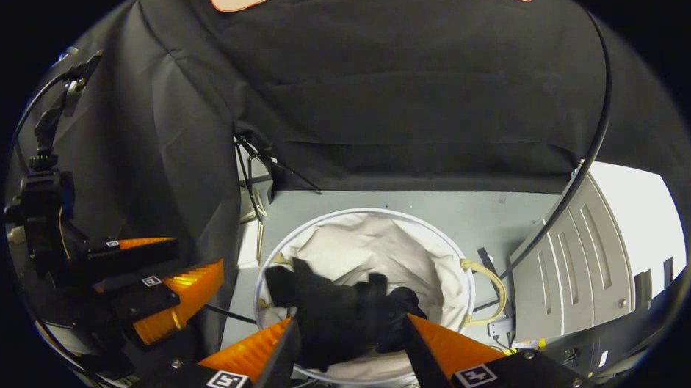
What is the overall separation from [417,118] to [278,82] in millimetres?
521

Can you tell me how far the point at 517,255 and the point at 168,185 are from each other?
1.314 metres

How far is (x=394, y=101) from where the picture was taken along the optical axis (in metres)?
0.748

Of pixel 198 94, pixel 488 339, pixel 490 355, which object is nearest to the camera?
pixel 490 355

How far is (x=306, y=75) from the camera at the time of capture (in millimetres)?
722

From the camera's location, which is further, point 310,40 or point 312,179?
point 312,179

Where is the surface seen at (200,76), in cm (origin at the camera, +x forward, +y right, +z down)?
(66.1, -54.2, -52.2)

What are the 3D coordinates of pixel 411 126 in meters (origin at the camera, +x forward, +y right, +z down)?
(0.806, 0.239, -0.283)

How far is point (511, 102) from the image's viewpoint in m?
0.629

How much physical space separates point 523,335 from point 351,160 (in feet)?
3.267

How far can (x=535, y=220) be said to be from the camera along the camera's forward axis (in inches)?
31.54

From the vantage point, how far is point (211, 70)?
2.188 feet

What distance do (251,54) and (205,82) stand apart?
20.8cm

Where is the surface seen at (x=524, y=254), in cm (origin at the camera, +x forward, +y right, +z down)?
(53.8, 54.4, 19.3)

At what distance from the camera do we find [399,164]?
0.943 m

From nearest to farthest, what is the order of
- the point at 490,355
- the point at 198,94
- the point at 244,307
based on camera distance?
the point at 490,355 → the point at 198,94 → the point at 244,307

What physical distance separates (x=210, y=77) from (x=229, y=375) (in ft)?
3.187

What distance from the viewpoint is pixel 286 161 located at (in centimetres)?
98.5

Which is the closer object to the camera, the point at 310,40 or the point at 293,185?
the point at 310,40

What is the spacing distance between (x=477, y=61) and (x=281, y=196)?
40.81 inches

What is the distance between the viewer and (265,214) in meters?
1.032

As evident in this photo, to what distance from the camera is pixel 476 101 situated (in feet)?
2.200
